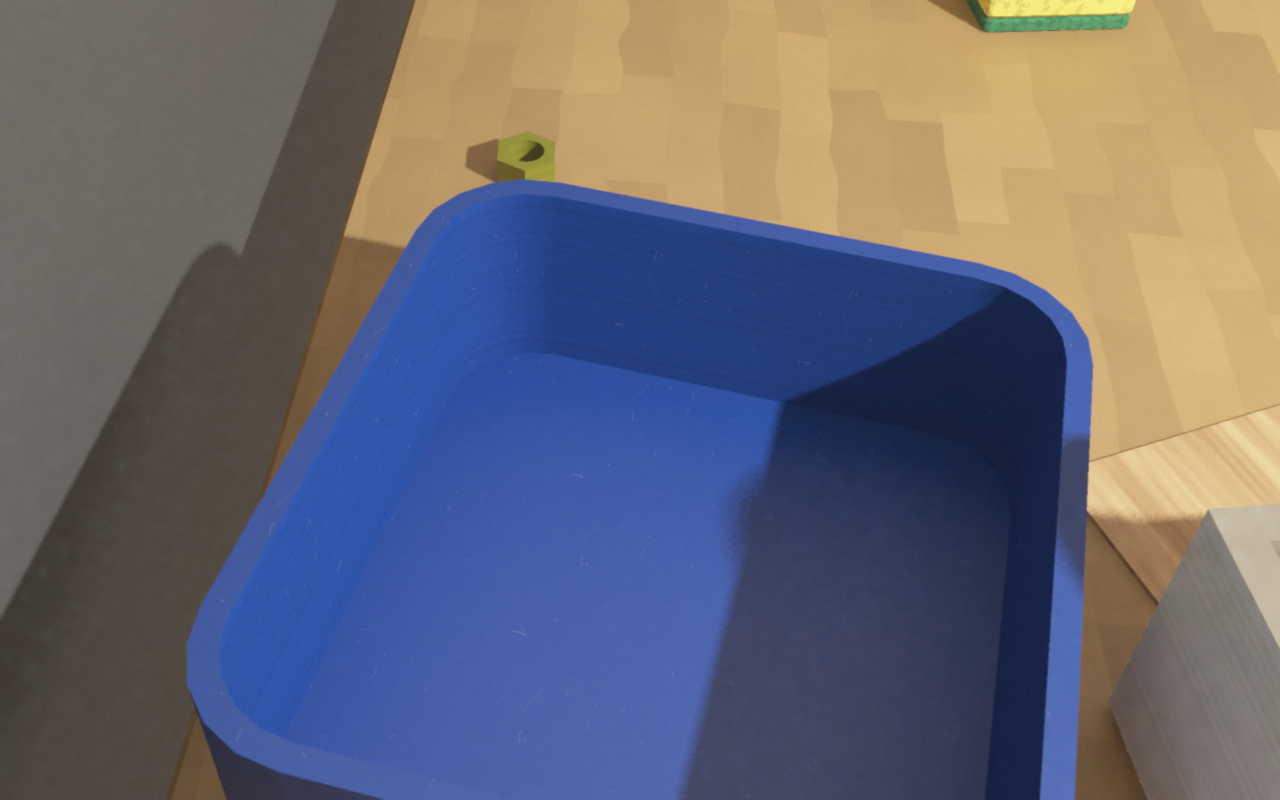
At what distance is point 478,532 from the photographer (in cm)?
37.9

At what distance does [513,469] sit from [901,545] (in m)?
0.11

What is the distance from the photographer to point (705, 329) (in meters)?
0.40

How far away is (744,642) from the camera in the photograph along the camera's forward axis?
0.36m

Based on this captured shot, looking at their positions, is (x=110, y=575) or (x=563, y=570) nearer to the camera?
(x=563, y=570)

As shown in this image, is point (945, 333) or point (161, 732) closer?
point (945, 333)

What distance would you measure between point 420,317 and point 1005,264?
204 millimetres

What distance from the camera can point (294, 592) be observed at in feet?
1.05

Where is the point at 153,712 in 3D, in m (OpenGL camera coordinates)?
(-0.153, -0.099, -0.450)

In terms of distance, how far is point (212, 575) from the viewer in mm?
503

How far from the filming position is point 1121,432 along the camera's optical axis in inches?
16.48

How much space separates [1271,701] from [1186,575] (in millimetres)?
37

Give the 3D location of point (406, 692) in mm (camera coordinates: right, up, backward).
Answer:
(-56, -71, -344)

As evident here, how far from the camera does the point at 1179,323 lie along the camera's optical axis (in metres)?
0.45

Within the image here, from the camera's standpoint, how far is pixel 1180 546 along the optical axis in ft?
1.27

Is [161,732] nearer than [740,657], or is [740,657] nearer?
[740,657]

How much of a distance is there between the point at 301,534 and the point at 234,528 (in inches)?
8.76
